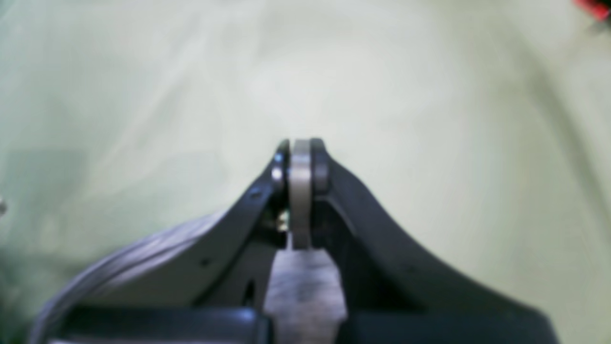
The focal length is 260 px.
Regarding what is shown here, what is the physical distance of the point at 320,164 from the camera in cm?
9.4

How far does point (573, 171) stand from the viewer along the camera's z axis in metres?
0.209

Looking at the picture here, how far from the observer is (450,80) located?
0.746 ft

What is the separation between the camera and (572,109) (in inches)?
8.99

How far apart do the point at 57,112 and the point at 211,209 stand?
13.2 centimetres

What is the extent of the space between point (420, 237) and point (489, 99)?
5.53 inches

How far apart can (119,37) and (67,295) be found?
7.46 inches

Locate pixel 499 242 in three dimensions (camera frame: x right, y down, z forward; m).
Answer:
(0.138, 0.050, 0.186)

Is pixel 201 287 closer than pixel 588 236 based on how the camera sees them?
Yes

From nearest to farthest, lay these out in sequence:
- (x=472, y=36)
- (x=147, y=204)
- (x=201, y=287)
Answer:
(x=201, y=287)
(x=147, y=204)
(x=472, y=36)

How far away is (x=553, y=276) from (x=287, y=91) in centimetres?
23.7

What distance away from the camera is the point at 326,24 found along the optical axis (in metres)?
0.236

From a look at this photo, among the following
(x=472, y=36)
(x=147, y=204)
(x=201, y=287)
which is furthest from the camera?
(x=472, y=36)

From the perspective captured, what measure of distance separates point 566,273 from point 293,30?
0.283 metres

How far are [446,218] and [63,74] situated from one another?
0.302 metres

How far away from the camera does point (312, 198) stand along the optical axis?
0.092 metres

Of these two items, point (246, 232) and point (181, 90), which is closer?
point (246, 232)

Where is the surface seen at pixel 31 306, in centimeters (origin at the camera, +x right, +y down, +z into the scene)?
(-15.3, 7.5, 14.2)

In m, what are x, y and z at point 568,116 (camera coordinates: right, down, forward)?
(0.230, -0.049, 0.225)

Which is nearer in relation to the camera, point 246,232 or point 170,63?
point 246,232

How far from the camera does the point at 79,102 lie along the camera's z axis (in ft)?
0.613

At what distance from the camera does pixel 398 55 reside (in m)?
0.232

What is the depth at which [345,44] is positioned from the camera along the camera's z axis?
0.231 m
